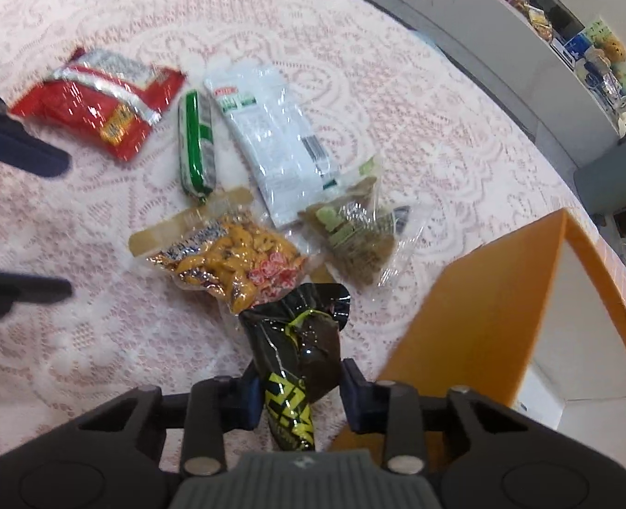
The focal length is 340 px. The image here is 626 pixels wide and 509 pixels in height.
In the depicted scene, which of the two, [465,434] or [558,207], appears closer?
[465,434]

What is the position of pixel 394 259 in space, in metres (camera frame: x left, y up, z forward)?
(-0.057, -0.003, 0.237)

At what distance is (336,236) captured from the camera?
0.202 m

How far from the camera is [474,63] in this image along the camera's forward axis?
1195 mm

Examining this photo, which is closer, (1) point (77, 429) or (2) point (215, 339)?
(1) point (77, 429)

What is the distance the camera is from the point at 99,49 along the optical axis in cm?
19.7

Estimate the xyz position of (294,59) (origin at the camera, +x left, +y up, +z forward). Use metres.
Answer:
(0.016, 0.177, 0.278)

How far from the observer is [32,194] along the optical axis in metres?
0.173

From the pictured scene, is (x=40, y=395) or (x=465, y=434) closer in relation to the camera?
(x=465, y=434)

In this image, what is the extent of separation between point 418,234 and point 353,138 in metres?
0.091

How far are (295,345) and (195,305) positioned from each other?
95 mm

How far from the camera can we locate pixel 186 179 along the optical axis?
0.197m

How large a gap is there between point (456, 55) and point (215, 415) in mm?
1519

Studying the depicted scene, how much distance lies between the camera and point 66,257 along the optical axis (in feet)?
0.559

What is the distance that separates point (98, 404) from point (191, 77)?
9.52 inches

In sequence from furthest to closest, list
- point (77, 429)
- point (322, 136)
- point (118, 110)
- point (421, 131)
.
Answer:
point (421, 131) > point (322, 136) > point (118, 110) > point (77, 429)

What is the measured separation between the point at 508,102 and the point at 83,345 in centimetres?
154.9

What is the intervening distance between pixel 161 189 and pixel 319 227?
0.103 m

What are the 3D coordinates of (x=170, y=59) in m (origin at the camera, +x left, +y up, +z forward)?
(0.117, 0.166, 0.240)

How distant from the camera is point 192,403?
78 mm

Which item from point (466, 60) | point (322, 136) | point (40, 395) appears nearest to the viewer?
point (40, 395)

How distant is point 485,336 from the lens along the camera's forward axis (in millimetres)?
141

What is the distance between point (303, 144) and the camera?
230 millimetres
